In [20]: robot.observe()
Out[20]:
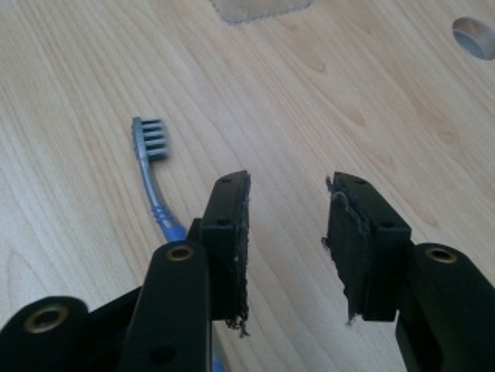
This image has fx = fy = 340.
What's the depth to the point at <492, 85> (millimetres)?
Looks like 281 millimeters.
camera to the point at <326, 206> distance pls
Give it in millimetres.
The camera is 208 millimeters from the point at <326, 206>.
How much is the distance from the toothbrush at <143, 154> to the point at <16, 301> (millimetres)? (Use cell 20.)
I'd say 92 millimeters.
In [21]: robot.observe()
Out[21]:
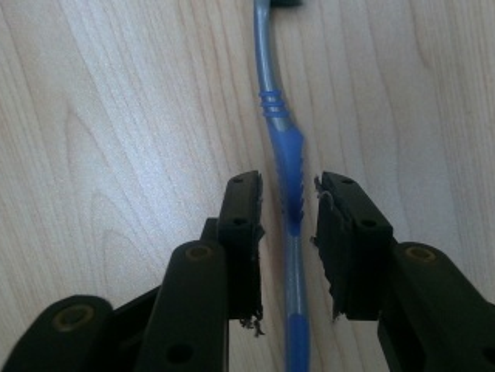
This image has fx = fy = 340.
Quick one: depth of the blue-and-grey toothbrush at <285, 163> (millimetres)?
The camera is 119 millimeters from the blue-and-grey toothbrush at <285, 163>.
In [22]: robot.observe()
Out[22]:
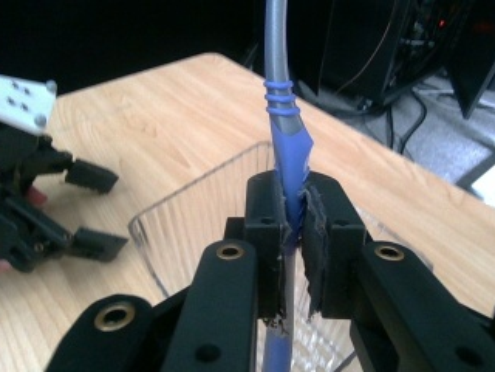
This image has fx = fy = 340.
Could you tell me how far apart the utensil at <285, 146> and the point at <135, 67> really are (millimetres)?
That's roughly 1084 millimeters.
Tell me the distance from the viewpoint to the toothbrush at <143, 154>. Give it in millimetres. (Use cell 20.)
Depth: 187 millimeters.
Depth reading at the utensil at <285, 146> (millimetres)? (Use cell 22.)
The utensil at <285, 146> sits about 94 millimeters away.
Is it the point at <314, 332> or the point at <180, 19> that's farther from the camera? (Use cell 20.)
Looks like the point at <180, 19>.
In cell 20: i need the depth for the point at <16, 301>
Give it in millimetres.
I'd estimate 159 millimeters.
